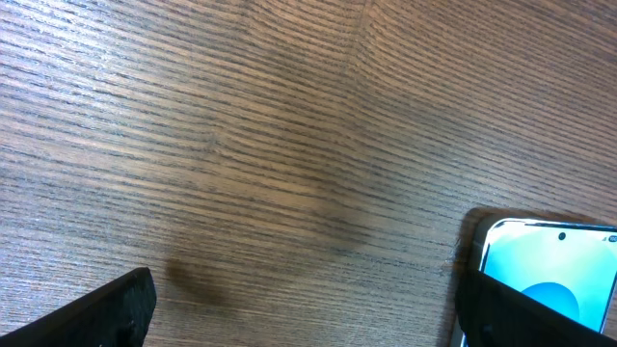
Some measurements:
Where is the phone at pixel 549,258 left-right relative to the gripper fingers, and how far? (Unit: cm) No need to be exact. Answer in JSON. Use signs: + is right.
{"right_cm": 10}
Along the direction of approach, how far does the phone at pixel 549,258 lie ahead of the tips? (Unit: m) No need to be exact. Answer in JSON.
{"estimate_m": 0.03}
